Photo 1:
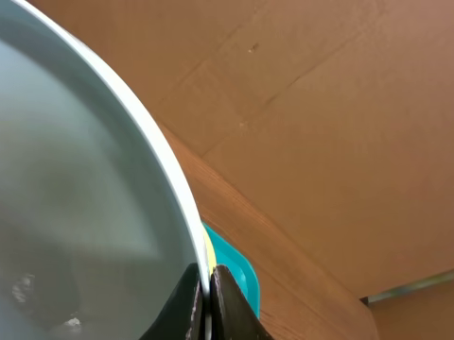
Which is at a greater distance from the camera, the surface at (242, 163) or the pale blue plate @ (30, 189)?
the surface at (242, 163)
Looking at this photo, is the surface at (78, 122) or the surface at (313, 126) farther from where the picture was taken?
the surface at (313, 126)
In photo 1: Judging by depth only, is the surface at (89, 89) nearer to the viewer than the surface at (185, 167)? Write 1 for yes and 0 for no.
1
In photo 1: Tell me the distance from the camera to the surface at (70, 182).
11.6 centimeters
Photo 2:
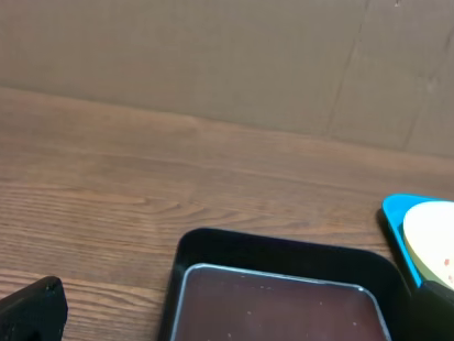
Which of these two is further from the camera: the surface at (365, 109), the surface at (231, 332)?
the surface at (365, 109)
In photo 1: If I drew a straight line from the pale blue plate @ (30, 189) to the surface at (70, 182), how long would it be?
2.1 centimeters
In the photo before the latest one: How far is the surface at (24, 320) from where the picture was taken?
13.7 centimeters
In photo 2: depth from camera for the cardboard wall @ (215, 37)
56.1 centimeters
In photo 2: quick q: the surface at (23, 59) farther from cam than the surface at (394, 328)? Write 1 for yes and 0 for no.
1
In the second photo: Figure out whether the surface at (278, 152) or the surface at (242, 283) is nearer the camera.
the surface at (242, 283)
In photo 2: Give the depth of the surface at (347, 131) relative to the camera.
62.1 centimeters
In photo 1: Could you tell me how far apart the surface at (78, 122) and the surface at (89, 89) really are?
1.4 centimeters
